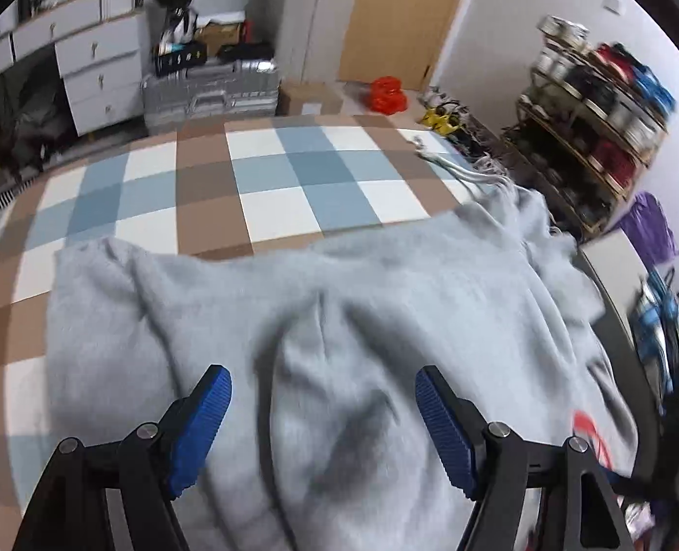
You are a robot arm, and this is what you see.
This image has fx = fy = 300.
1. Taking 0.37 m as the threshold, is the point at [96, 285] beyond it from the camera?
no
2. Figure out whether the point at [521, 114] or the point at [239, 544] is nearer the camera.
the point at [239, 544]
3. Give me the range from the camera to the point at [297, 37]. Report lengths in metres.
0.832 m
